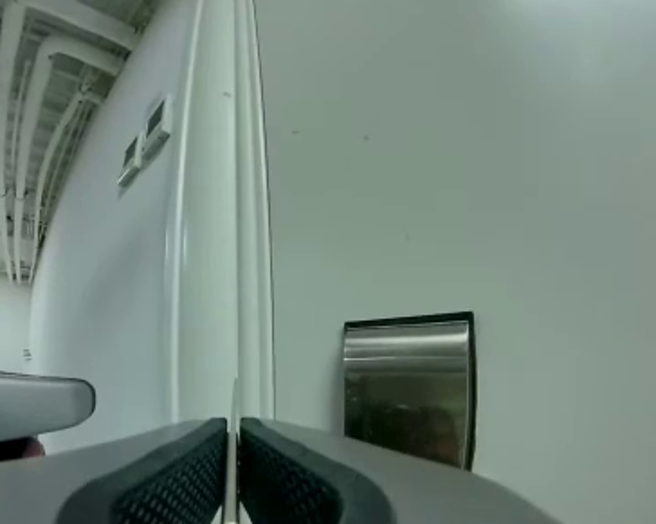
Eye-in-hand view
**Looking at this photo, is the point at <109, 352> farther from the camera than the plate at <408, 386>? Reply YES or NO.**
YES

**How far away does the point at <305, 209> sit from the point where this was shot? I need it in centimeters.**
About 19.8 centimeters

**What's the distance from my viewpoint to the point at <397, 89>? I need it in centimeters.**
About 17.5 centimeters

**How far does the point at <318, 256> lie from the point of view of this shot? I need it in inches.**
About 7.3 inches

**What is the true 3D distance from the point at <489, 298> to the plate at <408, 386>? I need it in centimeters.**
About 5.7 centimeters

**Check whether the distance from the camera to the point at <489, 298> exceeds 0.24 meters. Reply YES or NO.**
NO

